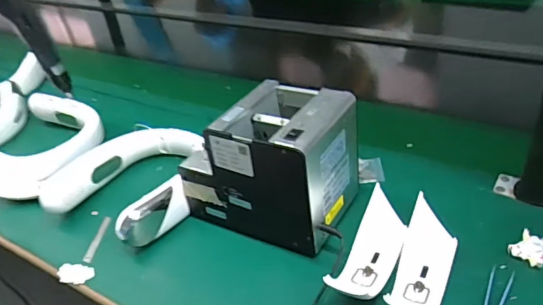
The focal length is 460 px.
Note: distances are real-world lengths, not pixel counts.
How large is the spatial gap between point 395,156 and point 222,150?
0.951ft

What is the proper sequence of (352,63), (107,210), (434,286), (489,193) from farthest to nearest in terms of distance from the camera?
(352,63), (107,210), (489,193), (434,286)

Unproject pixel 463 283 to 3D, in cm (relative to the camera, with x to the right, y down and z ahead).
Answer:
(19.4, 13.2, 45.5)

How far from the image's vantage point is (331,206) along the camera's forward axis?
0.517 metres

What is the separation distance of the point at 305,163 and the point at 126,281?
0.868ft

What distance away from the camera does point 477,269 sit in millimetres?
468

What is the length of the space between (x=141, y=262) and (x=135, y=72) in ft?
7.129

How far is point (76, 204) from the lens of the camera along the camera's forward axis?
633 mm

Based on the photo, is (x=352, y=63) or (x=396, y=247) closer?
(x=396, y=247)

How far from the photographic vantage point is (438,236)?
0.490 m

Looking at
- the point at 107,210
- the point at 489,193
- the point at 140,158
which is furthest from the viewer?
the point at 140,158

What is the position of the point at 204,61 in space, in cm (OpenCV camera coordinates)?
(-40.1, -55.0, 279.9)

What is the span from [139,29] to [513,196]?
89.01 inches

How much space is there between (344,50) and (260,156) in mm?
1783

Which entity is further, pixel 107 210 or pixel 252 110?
pixel 107 210

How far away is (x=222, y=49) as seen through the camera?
288.1 cm

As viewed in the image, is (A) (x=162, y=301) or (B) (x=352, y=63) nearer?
(A) (x=162, y=301)

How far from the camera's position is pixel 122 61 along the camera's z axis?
8.672 feet

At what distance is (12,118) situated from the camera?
85.8cm

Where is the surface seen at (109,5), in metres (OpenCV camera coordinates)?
(-0.817, -0.744, 2.366)

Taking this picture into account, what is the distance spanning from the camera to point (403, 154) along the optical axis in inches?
26.23

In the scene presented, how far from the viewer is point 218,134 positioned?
483mm

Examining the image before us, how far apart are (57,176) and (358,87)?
6.013 ft
